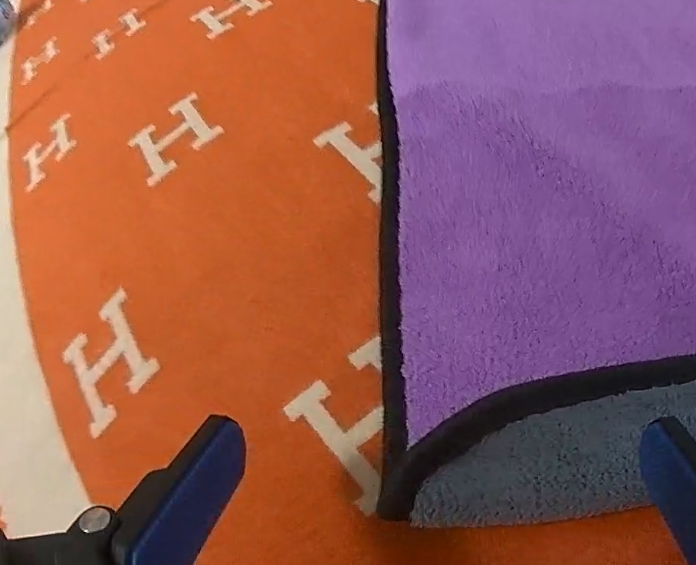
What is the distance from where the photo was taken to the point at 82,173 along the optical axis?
0.778ft

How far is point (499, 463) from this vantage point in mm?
112

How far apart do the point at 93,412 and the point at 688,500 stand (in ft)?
0.675

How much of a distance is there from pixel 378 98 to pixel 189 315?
120 mm

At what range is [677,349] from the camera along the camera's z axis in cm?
12.2

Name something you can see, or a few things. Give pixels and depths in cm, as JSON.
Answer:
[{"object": "orange blanket", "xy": [195, 258], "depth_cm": 18.9}, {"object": "purple towel", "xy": [624, 167], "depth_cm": 15.2}]

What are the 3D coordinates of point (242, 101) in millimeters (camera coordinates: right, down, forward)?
(-56, -90, 222)

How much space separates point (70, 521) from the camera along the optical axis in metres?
0.158

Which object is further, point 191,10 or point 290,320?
point 191,10

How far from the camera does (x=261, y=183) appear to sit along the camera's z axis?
0.640 ft

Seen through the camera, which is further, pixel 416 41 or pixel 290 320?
pixel 416 41

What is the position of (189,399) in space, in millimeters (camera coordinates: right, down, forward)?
(-60, 42, 165)

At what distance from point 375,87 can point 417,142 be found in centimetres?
4.3

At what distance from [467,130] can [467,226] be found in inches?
1.71

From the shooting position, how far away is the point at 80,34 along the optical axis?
33.0cm

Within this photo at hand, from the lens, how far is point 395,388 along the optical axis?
0.144 meters

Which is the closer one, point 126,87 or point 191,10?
point 126,87

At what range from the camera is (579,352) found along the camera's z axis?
0.132 metres
